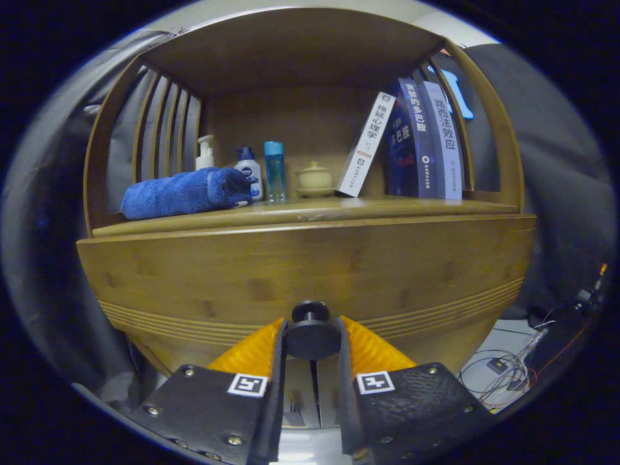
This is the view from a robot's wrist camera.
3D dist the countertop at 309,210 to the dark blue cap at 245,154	34.3 cm
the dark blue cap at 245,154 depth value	42.3 cm
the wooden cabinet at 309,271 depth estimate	16.0 cm
